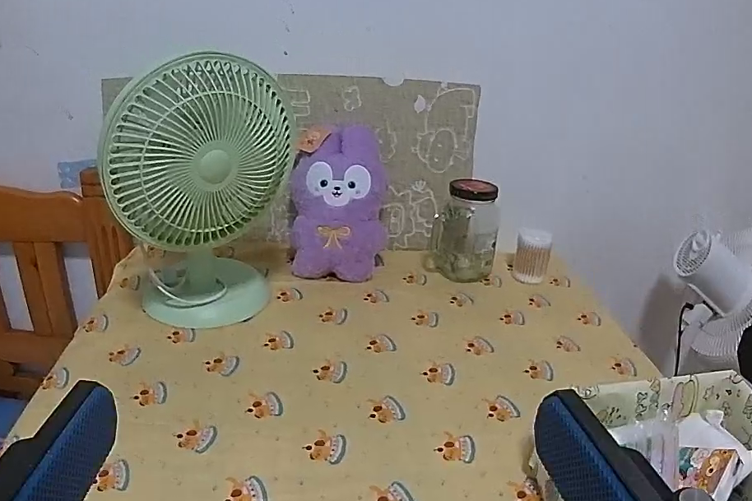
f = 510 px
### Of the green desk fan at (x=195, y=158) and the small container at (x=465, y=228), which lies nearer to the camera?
the green desk fan

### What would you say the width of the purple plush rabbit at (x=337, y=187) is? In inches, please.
4.9 inches

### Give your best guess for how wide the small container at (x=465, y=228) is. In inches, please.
3.8 inches

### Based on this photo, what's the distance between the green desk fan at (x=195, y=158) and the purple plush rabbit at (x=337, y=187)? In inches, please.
10.6 inches

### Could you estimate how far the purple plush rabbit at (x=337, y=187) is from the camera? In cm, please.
70.2 centimeters

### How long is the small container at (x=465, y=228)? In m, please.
0.151 meters

